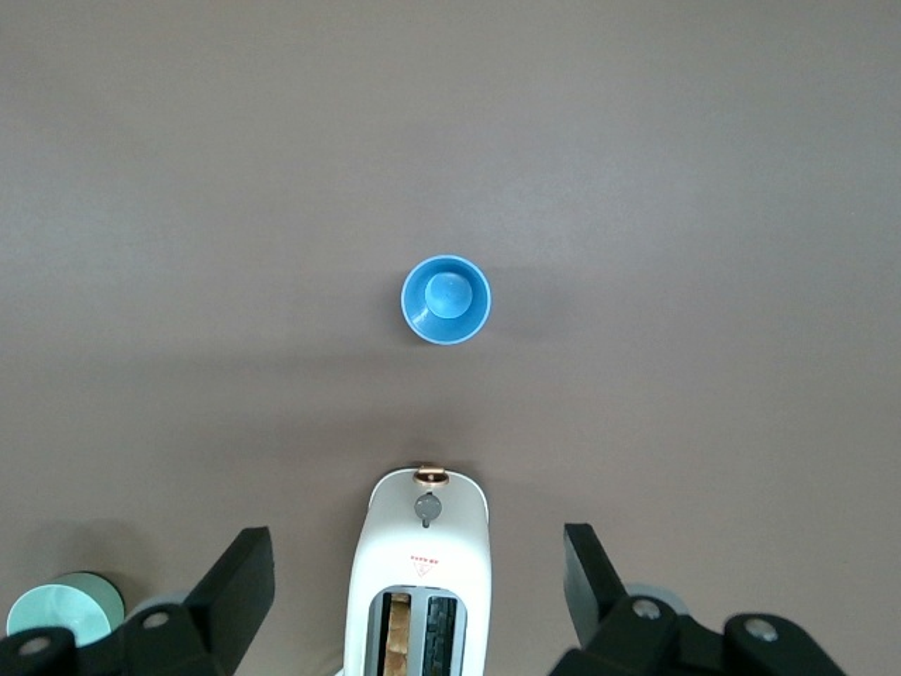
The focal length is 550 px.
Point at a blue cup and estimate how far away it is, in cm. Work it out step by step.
Location: (445, 296)
Edges: (401, 299), (490, 299)
Size in the image = 490 − 401 = 89 px
True size ≈ 8.8 cm
Distance = focal length × true size ÷ size in the image = 550 × 8.8 ÷ 89 = 54.4 cm
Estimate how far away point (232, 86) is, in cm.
58.5
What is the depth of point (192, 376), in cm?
63.1
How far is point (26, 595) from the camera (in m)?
0.631
